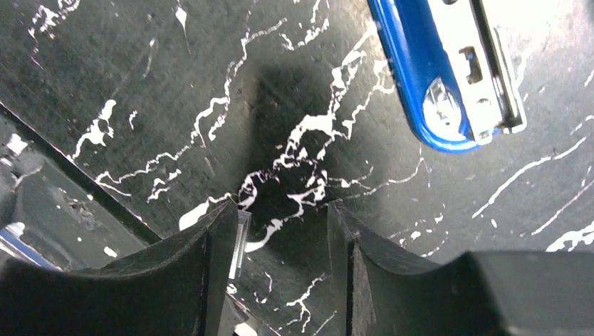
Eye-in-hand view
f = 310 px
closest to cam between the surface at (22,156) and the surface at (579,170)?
the surface at (579,170)
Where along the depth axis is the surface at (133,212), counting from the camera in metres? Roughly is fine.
0.17 meters
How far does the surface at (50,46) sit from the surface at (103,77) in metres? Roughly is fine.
0.03 meters
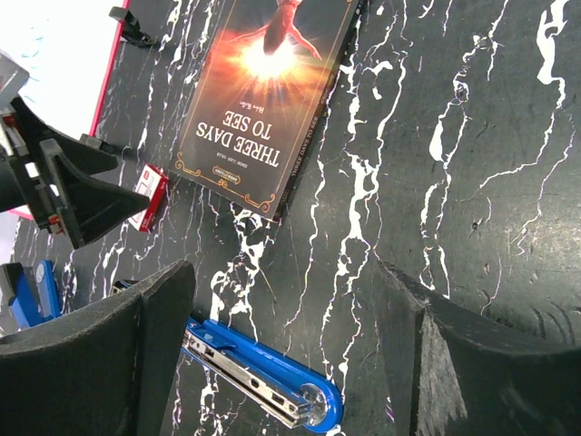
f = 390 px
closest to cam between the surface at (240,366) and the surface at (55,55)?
the surface at (240,366)
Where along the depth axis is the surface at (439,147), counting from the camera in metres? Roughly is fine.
0.26 meters
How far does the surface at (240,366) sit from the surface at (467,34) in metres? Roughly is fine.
0.28 meters
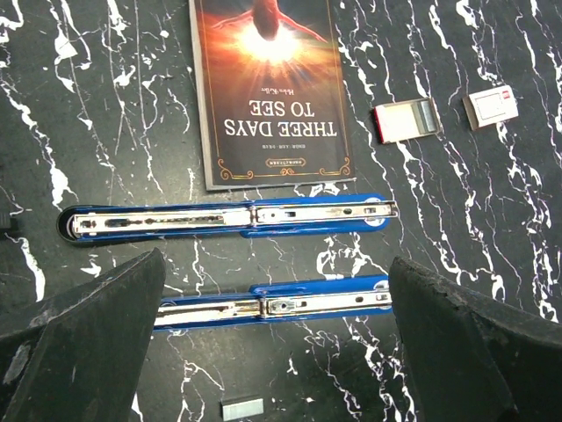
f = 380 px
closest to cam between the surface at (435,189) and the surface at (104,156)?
the surface at (104,156)
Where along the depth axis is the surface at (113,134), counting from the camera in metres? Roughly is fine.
0.30 meters
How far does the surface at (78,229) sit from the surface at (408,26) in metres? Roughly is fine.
0.39 meters
